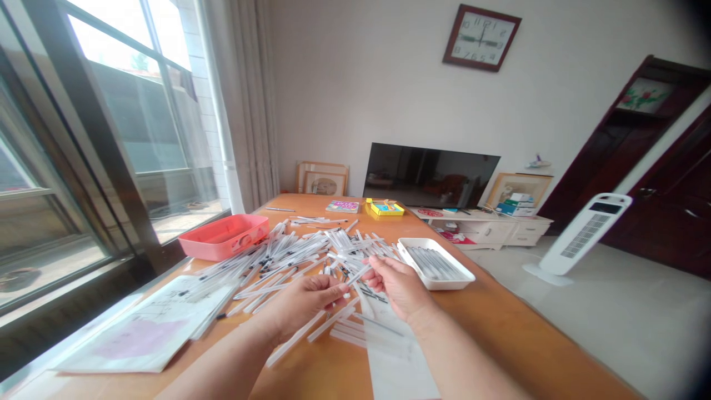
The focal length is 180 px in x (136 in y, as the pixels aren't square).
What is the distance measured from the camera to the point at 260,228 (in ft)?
1.823

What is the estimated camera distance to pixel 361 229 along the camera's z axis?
0.728 meters

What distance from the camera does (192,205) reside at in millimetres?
2797

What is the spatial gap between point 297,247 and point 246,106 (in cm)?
102.8

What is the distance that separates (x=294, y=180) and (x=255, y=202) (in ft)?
2.290

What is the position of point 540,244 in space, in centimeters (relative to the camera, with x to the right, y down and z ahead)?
(240.6, 69.1, 232.9)

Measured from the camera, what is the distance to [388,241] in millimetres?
625

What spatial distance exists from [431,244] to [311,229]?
436 mm

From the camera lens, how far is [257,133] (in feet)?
3.411

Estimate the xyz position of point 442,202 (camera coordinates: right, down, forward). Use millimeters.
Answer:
(2292, -114, 4766)

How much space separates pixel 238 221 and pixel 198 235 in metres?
0.129

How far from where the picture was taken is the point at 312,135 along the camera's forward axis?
1662mm

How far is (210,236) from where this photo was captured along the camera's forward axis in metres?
0.543

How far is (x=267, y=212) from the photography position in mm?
854

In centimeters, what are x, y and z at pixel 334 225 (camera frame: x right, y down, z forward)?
(-9.6, 11.4, 74.4)

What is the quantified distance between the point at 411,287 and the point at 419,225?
1.985ft

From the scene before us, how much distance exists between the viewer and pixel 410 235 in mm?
694
